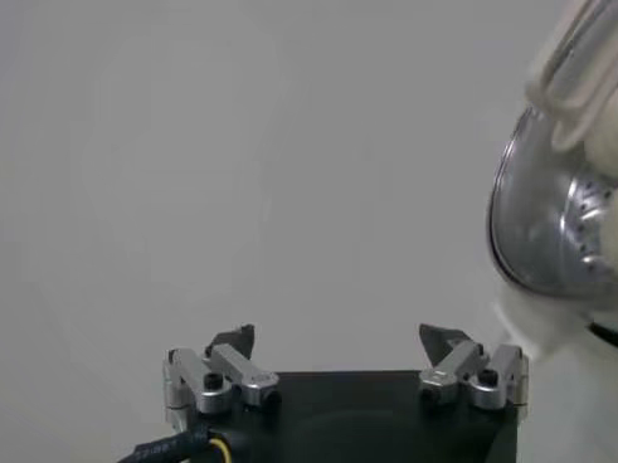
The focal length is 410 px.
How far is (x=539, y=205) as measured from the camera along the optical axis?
0.348 m

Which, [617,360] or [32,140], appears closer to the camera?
[617,360]

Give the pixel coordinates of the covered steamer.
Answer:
(551, 239)

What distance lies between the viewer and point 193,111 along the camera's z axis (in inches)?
22.29

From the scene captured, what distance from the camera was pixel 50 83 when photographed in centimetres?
57.4

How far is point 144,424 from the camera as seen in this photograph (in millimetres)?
672

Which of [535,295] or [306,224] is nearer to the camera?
[535,295]

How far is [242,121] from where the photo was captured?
1.850 ft

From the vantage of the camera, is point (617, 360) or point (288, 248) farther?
point (288, 248)

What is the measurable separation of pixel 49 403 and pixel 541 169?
0.781 metres

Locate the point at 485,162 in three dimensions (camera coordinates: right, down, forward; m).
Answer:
(0.239, -0.093, 0.555)

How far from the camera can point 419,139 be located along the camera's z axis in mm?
554

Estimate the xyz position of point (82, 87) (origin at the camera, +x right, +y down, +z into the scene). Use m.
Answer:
(-0.312, -0.198, 0.571)

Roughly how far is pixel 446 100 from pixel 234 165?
0.297m

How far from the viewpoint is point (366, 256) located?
592 millimetres

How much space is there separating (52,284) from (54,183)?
0.512 ft

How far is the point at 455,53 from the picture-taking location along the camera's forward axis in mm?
528

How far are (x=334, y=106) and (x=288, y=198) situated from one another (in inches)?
5.44
